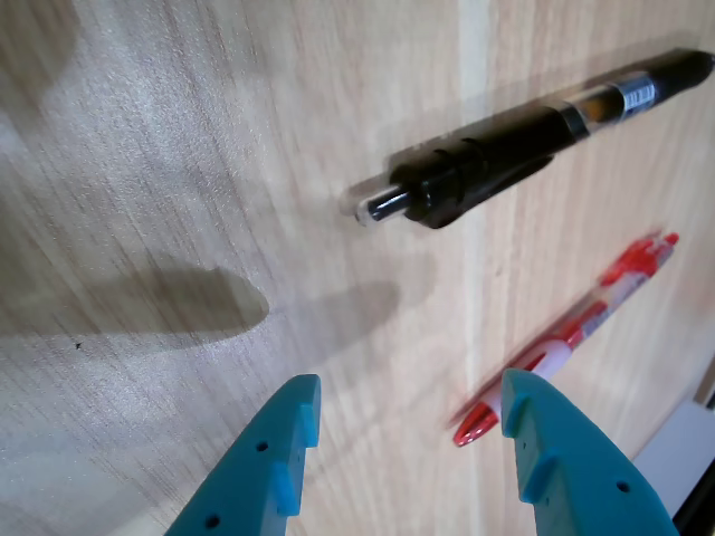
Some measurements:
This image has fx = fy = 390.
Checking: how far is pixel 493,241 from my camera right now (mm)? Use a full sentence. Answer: The camera is separated from pixel 493,241 by 169 millimetres.
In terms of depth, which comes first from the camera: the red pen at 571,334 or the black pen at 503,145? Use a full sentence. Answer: Of the red pen at 571,334 and the black pen at 503,145, nearest the camera position is the black pen.
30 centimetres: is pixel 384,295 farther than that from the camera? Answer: no
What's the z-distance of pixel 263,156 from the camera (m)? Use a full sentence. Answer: The camera is separated from pixel 263,156 by 0.10 metres.
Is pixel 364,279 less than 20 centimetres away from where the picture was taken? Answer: yes
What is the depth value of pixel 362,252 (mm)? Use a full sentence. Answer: Pixel 362,252 lies at roughly 136 millimetres from the camera.
